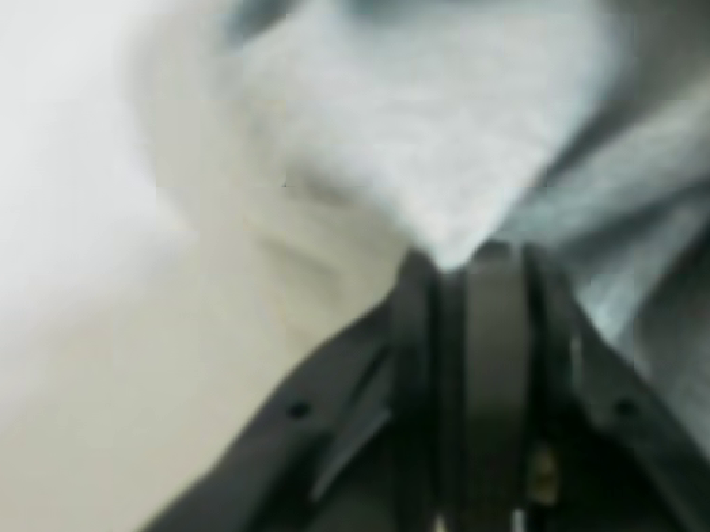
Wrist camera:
Query: What distance is the spot at (126, 239) from the camera at? Use a full sentence.
Result: From the viewpoint of this photo, the spot at (126, 239) is 5.8 inches away.
Query: What distance is the spot at (384, 418) from the camera at? Use a full sentence.
Result: From the viewpoint of this photo, the spot at (384, 418) is 3.4 inches away.
Query: What distance is the spot at (60, 467) from the camera at? Use a full sentence.
Result: From the viewpoint of this photo, the spot at (60, 467) is 5.6 inches away.
Query: What distance is the spot at (109, 53) from the camera at? Use a full sentence.
Result: From the viewpoint of this photo, the spot at (109, 53) is 6.1 inches away.
Query: What distance is the spot at (49, 121) from the camera at? Use a full sentence.
Result: From the viewpoint of this photo, the spot at (49, 121) is 6.0 inches away.
Query: What distance is the spot at (368, 349) from the camera at? Use a full sentence.
Result: From the viewpoint of this photo, the spot at (368, 349) is 3.8 inches away.
Query: What's the 3D distance the spot at (126, 239) to the spot at (60, 467)? Use a full sentence.
Result: Taking depth into account, the spot at (126, 239) and the spot at (60, 467) are 1.7 inches apart.
Query: Distance of the spot at (160, 383) from the lens? Use a full sentence.
Result: The camera is separated from the spot at (160, 383) by 5.7 inches.
